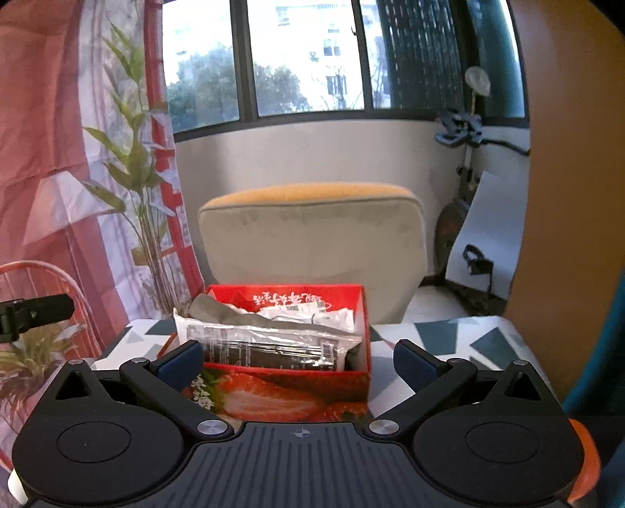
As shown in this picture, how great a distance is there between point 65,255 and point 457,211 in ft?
5.309

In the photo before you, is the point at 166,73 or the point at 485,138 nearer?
the point at 485,138

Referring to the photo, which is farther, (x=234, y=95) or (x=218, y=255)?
(x=234, y=95)

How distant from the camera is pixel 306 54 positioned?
1430mm

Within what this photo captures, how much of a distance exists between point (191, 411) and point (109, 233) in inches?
29.05

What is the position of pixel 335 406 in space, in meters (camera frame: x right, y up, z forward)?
(0.050, -0.183, 0.369)

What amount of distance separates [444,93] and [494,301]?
140.0cm

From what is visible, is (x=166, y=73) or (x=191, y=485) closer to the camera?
(x=191, y=485)

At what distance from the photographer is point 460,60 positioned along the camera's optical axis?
135.4cm

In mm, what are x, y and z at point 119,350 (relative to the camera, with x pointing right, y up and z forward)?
(-433, -188, 595)

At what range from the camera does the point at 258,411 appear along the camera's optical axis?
1.304 ft

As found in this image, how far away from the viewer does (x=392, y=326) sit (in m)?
0.619

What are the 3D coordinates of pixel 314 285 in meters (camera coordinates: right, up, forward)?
(0.030, -0.023, 0.549)

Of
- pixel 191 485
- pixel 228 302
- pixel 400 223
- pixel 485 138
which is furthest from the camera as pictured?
pixel 485 138

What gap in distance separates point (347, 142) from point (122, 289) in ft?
4.571

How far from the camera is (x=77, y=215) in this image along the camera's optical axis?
51.5 centimetres

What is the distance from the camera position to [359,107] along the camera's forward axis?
1.568m

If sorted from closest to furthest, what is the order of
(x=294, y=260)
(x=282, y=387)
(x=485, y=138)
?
(x=282, y=387)
(x=294, y=260)
(x=485, y=138)

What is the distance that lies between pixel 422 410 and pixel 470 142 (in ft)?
4.646

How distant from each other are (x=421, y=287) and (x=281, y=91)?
1491 millimetres

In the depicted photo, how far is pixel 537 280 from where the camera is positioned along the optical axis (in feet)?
1.527

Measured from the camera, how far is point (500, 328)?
0.543 m

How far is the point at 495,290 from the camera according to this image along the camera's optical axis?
1.013 metres
